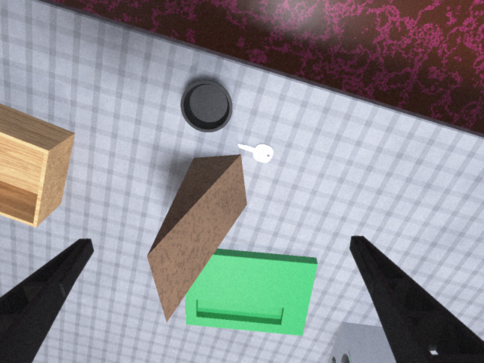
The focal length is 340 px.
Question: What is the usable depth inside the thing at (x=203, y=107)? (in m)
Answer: 0.016 m.

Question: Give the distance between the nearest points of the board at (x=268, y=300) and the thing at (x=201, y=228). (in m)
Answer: 0.069 m.

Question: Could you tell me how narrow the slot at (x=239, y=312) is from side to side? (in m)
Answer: 0.038 m.

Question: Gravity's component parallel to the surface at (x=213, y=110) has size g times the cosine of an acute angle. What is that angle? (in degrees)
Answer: 90 degrees.

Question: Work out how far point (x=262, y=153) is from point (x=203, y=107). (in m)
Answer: 0.091 m.

